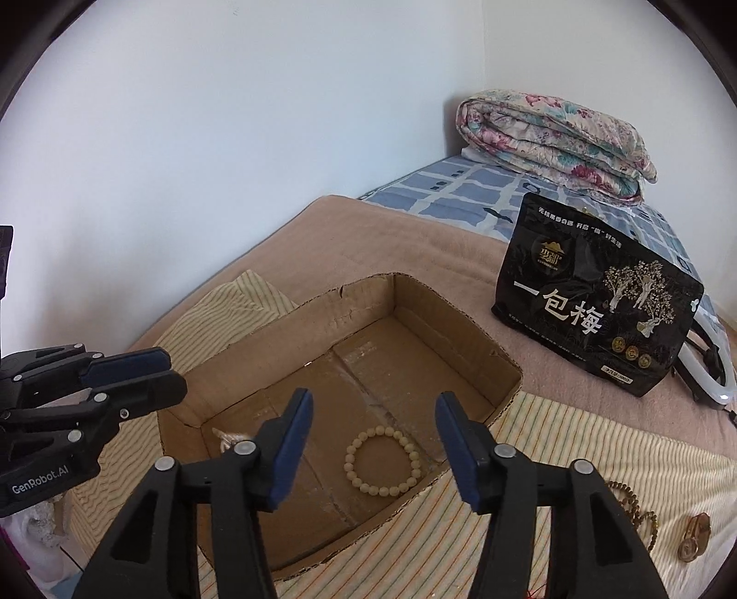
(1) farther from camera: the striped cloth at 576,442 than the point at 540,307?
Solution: No
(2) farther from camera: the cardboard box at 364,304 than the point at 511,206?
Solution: No
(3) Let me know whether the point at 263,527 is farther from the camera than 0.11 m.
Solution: Yes
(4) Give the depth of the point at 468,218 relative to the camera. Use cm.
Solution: Depth: 51.4 cm.
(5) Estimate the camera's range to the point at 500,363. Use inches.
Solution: Depth: 8.2 in.
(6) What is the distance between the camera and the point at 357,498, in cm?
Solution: I'd say 18.6 cm.
